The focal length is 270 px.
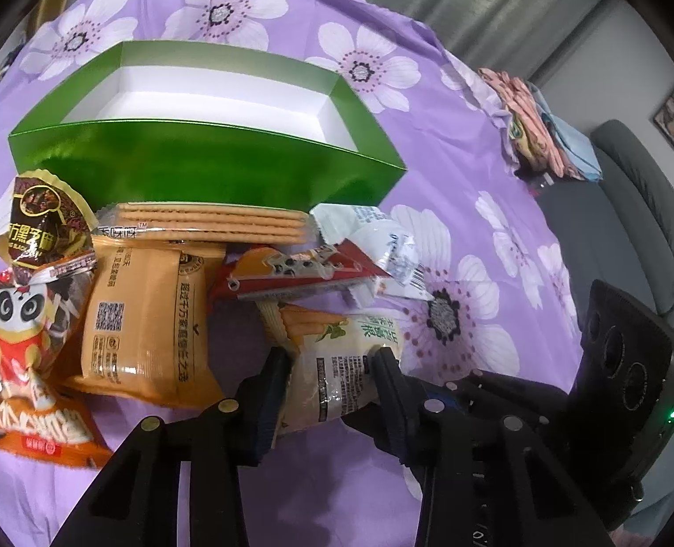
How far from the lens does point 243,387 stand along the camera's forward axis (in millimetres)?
84

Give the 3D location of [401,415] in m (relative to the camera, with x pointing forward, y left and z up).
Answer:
(0.074, -0.020, -0.043)

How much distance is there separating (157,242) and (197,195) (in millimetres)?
48

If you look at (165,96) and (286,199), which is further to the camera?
(165,96)

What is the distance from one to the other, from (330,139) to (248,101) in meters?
0.113

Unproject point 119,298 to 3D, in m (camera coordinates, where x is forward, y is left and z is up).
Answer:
(0.089, 0.094, -0.010)

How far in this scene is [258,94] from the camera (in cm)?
25.7

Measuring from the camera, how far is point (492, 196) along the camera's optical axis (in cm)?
50.8

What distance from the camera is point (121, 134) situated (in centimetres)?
9.1

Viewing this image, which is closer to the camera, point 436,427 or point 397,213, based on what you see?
point 436,427

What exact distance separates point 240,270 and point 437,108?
0.566 m

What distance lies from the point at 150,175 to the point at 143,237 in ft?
0.155

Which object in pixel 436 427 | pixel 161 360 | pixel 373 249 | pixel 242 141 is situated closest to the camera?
pixel 436 427

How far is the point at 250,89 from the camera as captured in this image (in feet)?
0.818

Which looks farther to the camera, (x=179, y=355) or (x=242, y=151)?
(x=242, y=151)

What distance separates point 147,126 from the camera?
0.310 ft

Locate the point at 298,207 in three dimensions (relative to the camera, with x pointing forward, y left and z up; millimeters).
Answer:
(180, 26, 45)

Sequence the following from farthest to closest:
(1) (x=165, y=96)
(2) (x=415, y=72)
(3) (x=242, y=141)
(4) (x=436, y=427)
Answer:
(2) (x=415, y=72) → (1) (x=165, y=96) → (3) (x=242, y=141) → (4) (x=436, y=427)

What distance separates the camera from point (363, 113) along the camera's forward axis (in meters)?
0.217

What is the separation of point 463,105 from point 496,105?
0.466 feet

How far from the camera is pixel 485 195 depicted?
46.1 centimetres

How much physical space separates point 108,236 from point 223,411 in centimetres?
10.2

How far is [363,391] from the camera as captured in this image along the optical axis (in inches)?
4.35
